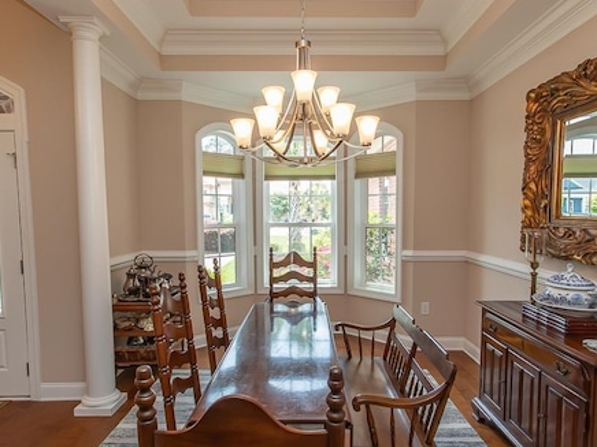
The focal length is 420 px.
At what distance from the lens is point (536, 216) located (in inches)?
114

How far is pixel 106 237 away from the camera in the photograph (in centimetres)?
310

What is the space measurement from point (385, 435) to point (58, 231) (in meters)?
2.68

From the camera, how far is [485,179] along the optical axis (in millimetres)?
3853

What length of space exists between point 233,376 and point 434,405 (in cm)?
97

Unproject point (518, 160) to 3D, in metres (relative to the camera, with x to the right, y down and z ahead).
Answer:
(1.71, -0.48, 3.27)

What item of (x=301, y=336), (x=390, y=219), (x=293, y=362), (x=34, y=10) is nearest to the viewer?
(x=293, y=362)

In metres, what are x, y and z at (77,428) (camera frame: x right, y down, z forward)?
(-1.50, 1.40, 2.81)

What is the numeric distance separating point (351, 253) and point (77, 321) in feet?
9.45

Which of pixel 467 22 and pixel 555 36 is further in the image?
pixel 467 22

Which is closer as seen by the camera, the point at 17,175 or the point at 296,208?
the point at 17,175

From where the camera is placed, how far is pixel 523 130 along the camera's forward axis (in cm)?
319

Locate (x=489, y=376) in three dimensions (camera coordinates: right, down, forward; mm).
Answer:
(1250, 1005, 2668)

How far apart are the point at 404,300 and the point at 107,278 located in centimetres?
285

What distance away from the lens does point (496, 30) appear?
3.05m

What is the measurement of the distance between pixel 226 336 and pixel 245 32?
8.58 ft

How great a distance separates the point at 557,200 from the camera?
269 centimetres

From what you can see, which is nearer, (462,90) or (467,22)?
(467,22)

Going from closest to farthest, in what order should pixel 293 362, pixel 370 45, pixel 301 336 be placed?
pixel 293 362, pixel 301 336, pixel 370 45

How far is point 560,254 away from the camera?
2.60 metres

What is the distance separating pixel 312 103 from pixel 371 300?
285 centimetres

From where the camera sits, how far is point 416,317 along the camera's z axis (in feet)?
14.1

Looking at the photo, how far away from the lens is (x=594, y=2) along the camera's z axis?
7.92 ft
